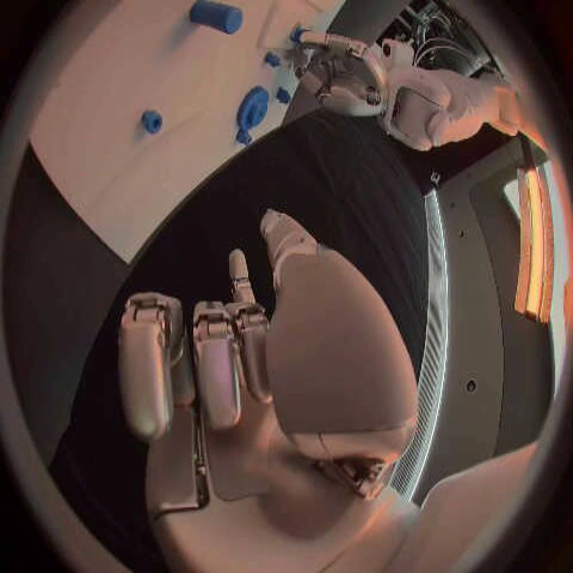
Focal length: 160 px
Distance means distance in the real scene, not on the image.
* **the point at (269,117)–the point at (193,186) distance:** 19cm
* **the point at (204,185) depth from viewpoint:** 24cm
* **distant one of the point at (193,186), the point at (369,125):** The point at (369,125)
